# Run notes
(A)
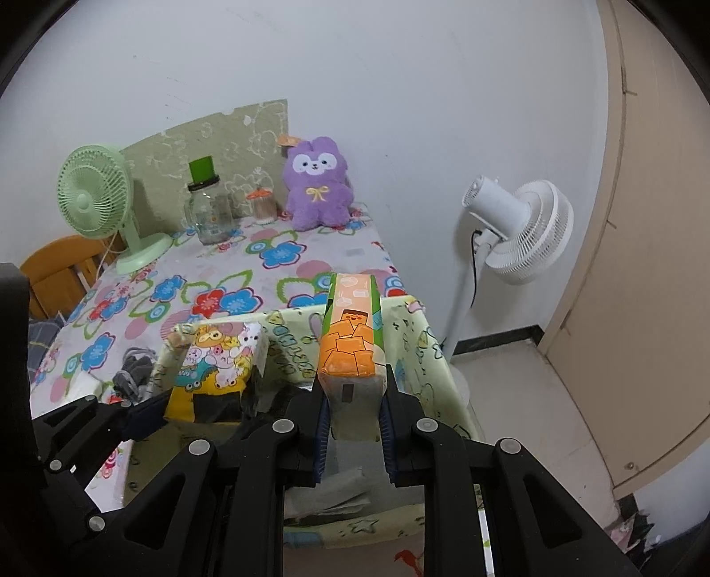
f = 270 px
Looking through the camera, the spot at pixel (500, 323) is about 107.2 centimetres away.
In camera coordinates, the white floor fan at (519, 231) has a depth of 54.0 centimetres.
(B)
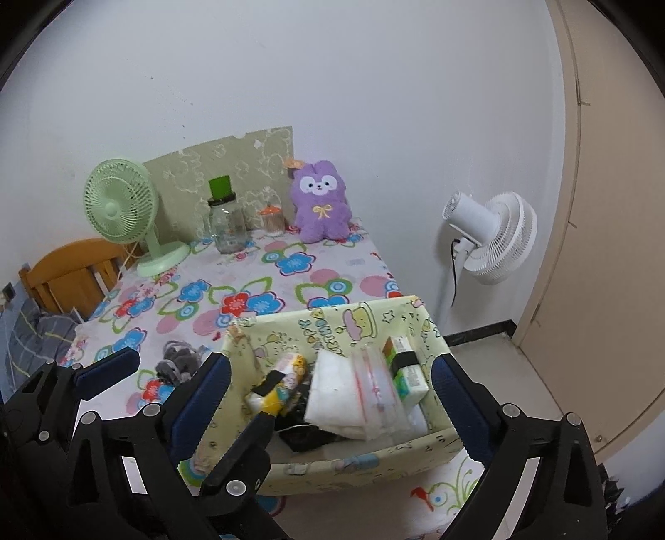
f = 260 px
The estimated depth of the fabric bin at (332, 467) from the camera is 12.5 centimetres.
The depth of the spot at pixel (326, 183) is 59.6 centimetres.
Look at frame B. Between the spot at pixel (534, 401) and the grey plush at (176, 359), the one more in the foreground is the grey plush at (176, 359).
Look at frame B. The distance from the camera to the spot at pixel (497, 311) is 108.3 centimetres.
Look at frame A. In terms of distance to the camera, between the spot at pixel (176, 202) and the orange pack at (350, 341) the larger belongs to the spot at pixel (176, 202).
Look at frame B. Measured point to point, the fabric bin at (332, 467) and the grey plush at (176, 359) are 26.2 centimetres apart.
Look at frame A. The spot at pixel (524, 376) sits 105.2 centimetres from the camera.
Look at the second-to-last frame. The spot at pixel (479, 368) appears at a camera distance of 111.9 centimetres.
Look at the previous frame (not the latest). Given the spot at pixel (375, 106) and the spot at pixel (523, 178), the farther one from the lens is the spot at pixel (523, 178).
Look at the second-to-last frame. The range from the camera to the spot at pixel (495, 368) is 111.0 centimetres.
